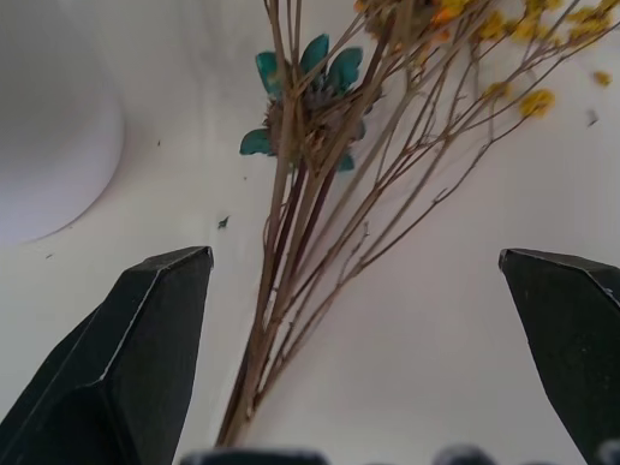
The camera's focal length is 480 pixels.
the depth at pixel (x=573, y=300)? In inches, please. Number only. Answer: 3.1
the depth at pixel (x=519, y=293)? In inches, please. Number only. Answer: 3.8
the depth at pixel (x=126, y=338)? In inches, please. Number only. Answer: 2.5
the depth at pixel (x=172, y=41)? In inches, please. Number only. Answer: 7.6
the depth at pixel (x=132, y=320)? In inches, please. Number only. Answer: 2.6
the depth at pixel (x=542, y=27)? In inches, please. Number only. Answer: 7.7
